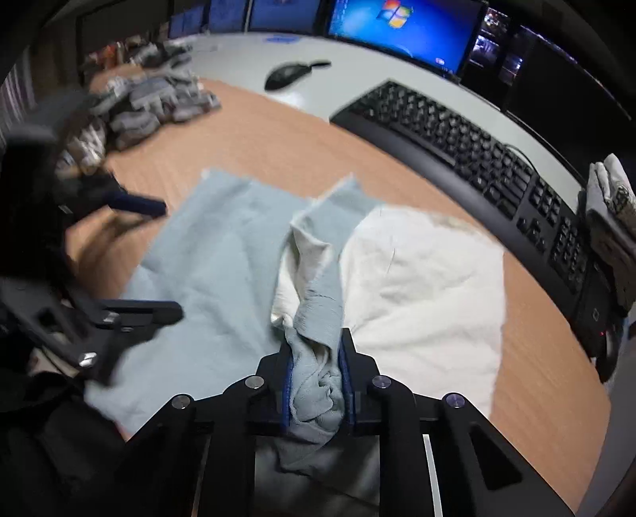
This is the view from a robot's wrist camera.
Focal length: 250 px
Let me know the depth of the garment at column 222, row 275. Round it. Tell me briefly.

16 cm or so.

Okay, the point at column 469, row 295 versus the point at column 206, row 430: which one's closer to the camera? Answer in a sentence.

The closer one is the point at column 206, row 430.

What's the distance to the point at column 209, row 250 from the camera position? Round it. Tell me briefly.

Close to 17 cm.

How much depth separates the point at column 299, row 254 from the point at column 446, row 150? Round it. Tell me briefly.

Just about 11 cm.

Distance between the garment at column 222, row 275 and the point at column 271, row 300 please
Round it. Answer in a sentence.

It's about 4 cm.

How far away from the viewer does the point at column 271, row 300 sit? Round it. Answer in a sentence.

I'd say 15 cm.

